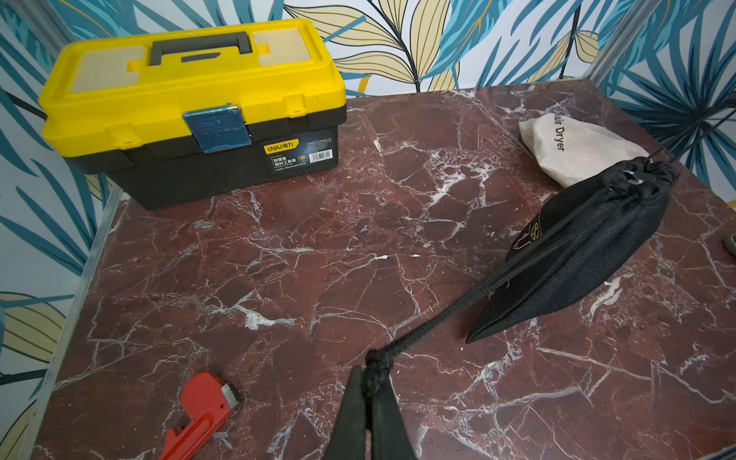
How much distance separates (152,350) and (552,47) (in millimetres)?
1011

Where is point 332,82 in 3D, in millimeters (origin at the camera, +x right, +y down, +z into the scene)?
(-49, -192, 361)

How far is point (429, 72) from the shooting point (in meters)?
0.640

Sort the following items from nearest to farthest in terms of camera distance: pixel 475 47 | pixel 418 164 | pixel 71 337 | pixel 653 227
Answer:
1. pixel 653 227
2. pixel 71 337
3. pixel 418 164
4. pixel 475 47

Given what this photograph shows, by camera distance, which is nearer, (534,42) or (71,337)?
(71,337)

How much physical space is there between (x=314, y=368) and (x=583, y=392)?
341 millimetres

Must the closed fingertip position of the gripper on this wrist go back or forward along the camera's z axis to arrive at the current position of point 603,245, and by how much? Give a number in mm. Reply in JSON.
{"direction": "forward", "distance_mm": 111}

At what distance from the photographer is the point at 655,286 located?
1.328 ft

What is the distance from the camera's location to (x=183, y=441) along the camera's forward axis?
265mm

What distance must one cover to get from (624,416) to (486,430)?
0.176m

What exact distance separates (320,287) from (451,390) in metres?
0.210

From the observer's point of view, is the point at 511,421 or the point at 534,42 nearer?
the point at 511,421

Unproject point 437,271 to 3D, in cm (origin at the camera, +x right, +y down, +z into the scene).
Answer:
(10.7, 6.1, 39.8)

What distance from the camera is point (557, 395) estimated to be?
12.67 inches

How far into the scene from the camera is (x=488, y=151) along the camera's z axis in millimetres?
543

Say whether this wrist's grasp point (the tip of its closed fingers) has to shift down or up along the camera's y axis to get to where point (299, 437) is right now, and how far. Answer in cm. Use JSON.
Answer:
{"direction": "down", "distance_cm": 16.8}

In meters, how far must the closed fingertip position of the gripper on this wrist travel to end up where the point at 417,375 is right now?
0.268

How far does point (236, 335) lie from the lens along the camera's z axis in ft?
1.109

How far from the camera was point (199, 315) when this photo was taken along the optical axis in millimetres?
349

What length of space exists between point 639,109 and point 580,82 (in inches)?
6.07

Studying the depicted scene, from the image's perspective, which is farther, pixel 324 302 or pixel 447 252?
pixel 447 252

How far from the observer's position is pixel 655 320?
37.7cm

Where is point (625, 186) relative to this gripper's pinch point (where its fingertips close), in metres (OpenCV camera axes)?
(0.202, -0.082, 0.106)

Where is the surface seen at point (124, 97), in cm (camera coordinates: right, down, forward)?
(-27.6, -14.0, 29.2)

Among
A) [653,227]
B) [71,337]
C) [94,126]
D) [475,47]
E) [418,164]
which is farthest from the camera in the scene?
[475,47]

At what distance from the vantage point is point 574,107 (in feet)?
2.109

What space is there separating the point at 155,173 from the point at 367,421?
43.8 centimetres
